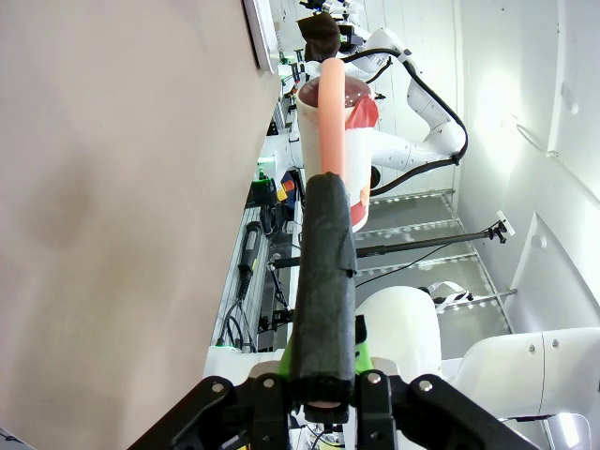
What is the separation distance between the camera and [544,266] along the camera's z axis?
234.7cm

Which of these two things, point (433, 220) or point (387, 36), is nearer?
point (387, 36)

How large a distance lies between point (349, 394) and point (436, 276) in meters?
3.676

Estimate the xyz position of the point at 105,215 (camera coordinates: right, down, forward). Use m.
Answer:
(-0.124, -0.010, 0.193)

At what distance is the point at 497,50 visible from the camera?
2435mm

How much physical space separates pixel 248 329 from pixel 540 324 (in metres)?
2.802

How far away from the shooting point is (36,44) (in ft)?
0.412

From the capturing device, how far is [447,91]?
3.529m

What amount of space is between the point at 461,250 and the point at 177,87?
3899 millimetres

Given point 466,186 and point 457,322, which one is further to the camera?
point 466,186

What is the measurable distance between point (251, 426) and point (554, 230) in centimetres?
286.0

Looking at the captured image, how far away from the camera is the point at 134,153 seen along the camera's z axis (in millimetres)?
233

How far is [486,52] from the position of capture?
2.664m

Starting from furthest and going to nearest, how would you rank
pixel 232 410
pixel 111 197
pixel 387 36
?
pixel 387 36 → pixel 111 197 → pixel 232 410

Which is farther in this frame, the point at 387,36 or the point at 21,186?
the point at 387,36

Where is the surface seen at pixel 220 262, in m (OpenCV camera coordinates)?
(-0.091, 0.037, 0.382)

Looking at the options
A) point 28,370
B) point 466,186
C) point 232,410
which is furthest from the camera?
point 466,186

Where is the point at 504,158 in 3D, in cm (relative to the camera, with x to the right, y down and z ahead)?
(196.6, -68.6, 281.1)

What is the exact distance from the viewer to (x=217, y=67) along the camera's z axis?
45.1 cm

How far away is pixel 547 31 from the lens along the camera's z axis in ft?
5.403

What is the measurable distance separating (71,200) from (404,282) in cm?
357.6

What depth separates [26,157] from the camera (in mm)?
128

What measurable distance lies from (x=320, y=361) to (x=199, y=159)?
31.5 cm
